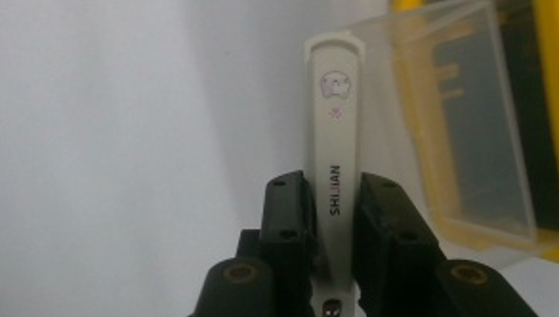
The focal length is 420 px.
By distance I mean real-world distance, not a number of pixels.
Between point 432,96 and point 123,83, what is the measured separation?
0.596 ft

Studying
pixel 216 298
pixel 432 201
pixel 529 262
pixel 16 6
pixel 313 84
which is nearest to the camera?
pixel 216 298

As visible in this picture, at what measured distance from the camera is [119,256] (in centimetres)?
24.0

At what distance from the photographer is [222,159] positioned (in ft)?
0.832

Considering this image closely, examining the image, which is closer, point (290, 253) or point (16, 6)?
point (290, 253)

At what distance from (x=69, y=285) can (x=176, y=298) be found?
6.0 cm

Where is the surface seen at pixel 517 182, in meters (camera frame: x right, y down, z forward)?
(0.110, 0.011, 0.188)

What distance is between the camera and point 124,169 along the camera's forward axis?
24.0cm

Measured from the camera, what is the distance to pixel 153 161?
0.800 feet

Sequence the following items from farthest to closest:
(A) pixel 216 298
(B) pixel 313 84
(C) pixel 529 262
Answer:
(C) pixel 529 262 > (B) pixel 313 84 > (A) pixel 216 298

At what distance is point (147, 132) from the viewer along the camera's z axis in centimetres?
24.3

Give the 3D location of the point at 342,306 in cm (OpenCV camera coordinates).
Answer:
(1.5, 3.4, 9.4)

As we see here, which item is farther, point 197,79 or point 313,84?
point 197,79

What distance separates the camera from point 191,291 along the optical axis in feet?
0.820

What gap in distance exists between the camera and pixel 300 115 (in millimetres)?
265

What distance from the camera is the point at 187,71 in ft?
0.815

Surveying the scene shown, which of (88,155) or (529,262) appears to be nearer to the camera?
(88,155)

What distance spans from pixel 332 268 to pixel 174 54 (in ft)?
0.623

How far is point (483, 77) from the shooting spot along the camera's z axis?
0.632 feet

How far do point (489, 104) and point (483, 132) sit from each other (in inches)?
0.69

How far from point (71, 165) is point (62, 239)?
0.042 metres

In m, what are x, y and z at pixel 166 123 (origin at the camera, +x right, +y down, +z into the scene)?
(-0.065, -0.020, 0.246)

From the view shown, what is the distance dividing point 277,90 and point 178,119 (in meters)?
0.063
